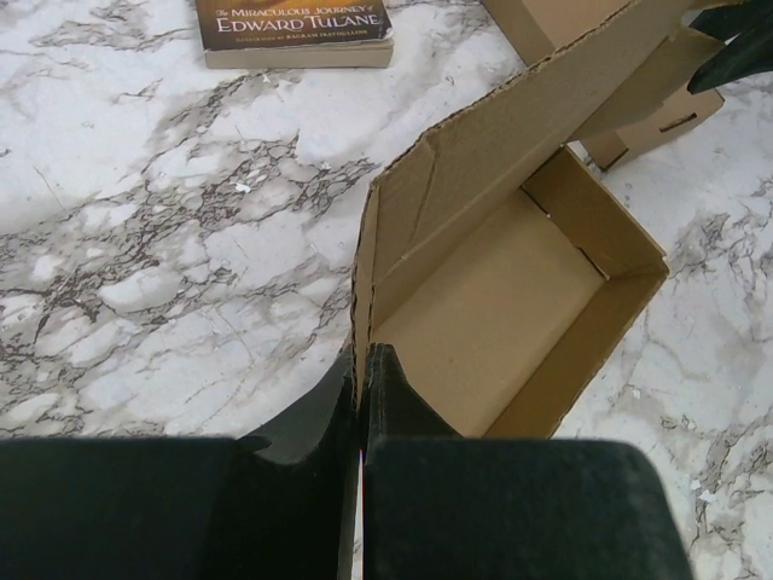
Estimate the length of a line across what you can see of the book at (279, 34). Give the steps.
Real span ≈ 12.4 cm
Edges: (202, 34), (390, 34)
Apparent span = 390 − 202 = 188 px
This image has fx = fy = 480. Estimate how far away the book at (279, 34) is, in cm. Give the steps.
Depth = focal length × real span / apparent span = 480 × 12.4 / 188 = 31.7 cm
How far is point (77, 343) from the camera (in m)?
0.238
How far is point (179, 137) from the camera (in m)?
0.288
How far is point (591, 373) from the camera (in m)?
0.251
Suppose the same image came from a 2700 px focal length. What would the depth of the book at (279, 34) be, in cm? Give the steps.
Depth = focal length × real span / apparent span = 2700 × 12.4 / 188 = 178.1 cm
